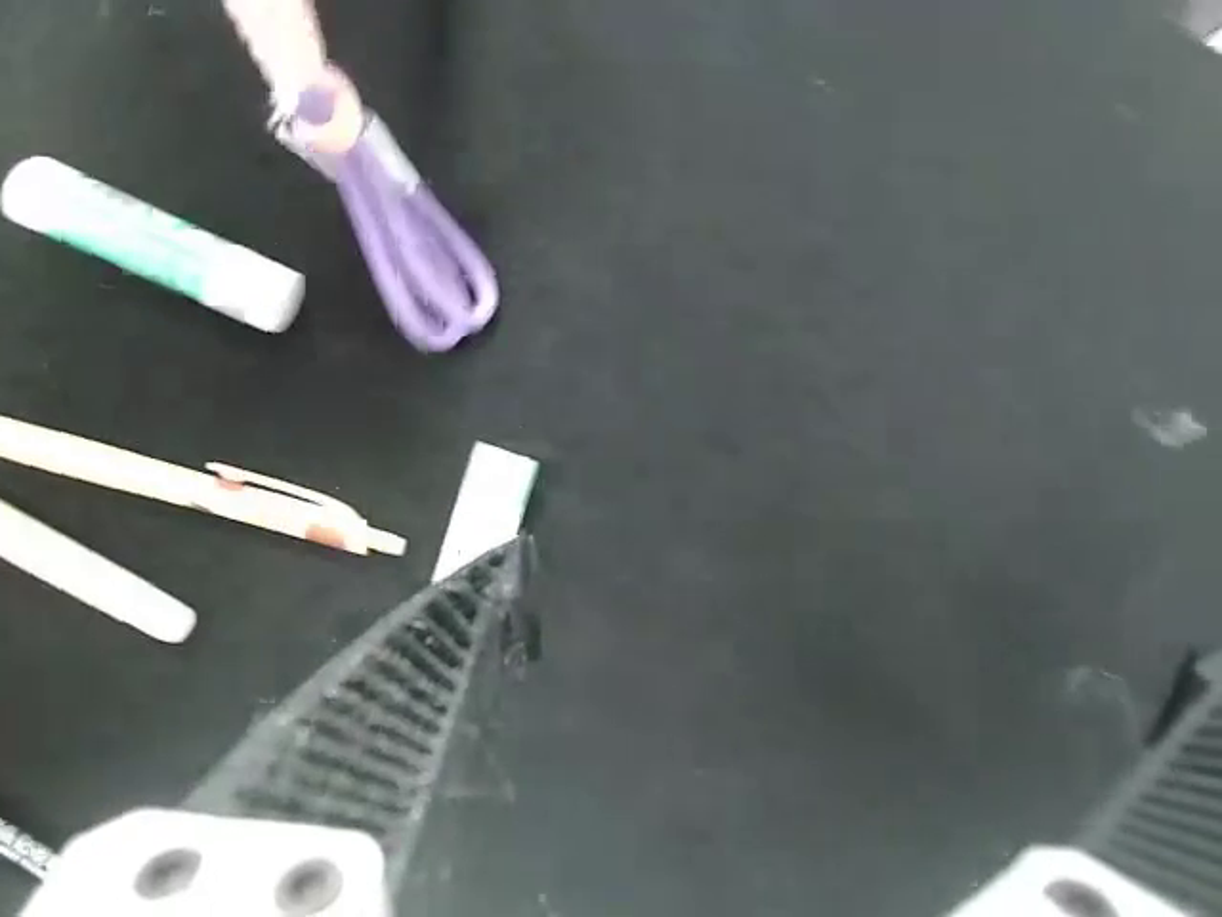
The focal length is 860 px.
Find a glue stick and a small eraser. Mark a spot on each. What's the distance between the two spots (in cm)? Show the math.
Glue stick: at (52, 199), depth ≈ 26.5 cm
Small eraser: at (499, 482), depth ≈ 26.9 cm
Offset across the image ≈ 16.1 cm
Depth offset = 26.9 - 26.5 = 0.4 cm
Straight-line distance = √(offset across the image² + depth offset²) = √(16.1² + 0.4²) = 16.1 cm
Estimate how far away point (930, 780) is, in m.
0.281
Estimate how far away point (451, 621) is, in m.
0.113
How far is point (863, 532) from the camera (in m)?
0.295
